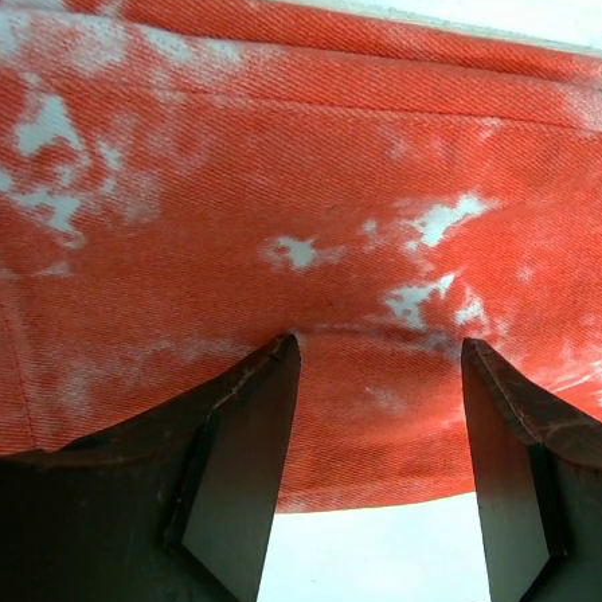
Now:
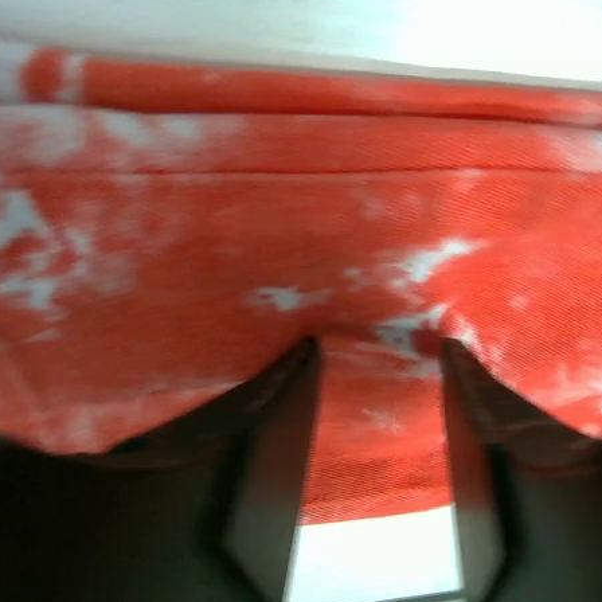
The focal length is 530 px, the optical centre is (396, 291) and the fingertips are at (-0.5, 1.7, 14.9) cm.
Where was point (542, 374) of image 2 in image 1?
[547, 351]
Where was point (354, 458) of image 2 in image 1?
[353, 442]
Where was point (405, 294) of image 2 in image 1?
[416, 259]
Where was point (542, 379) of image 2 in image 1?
[546, 356]
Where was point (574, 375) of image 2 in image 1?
[578, 353]
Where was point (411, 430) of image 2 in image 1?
[414, 411]
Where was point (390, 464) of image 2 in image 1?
[390, 449]
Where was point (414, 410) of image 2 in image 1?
[418, 389]
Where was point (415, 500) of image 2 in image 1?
[415, 490]
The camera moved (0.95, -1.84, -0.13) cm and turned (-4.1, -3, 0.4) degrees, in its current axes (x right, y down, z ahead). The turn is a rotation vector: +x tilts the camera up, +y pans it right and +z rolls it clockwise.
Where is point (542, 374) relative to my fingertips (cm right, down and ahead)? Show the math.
Same point in image 1: (547, 351)
Lens distortion: small
With the camera's turn undone = (547, 351) rotated by (4.1, 3, -0.4) degrees = (577, 312)
Shift in y = 312 - 374 = -62 px
Pixels from centre = 312 - 291 = 21 px
Depth = (focal length · move down - pixels from centre · move ahead) / shift = (530 · (-1.84) - 21 · (-0.13)) / (-62) = (-975.2 - (-2.73)) / (-62) = -972.47 / (-62) = 15.7 cm
Right of the camera = (x - centre x) · depth / focal length = (542 - 396) · 15.7 / 530 = 4.3 cm
Down from the camera = (y - centre y) · depth / focal length = (374 - 291) · 15.7 / 530 = 2.5 cm
Offset = (right, down, depth) - fingertips = (4.3, 2.5, 15.7) - (-0.5, 1.7, 14.9) = (4.8, 0.8, 0.8) cm
Would closing now pinch that exact spot? maybe
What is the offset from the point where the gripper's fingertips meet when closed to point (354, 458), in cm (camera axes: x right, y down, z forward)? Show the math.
Same point in image 1: (353, 442)
Lens distortion: small
With the camera's turn undone = (353, 442) rotated by (4.1, 3, -0.4) degrees = (382, 402)
Shift in y = 402 - 458 = -56 px
Pixels from centre = 402 - 291 = 111 px
Depth = (focal length · move down - pixels from centre · move ahead) / shift = (530 · (-1.84) - 111 · (-0.13)) / (-56) = (-975.2 - (-14.43)) / (-56) = -960.77 / (-56) = 17.2 cm
Right of the camera = (x - centre x) · depth / focal length = (354 - 396) · 17.2 / 530 = -1.4 cm
Down from the camera = (y - centre y) · depth / focal length = (458 - 291) · 17.2 / 530 = 5.4 cm
Offset = (right, down, depth) - fingertips = (-1.4, 5.4, 17.2) - (-0.5, 1.7, 14.9) = (-0.9, 3.7, 2.3) cm
Would closing now pinch that exact spot? no
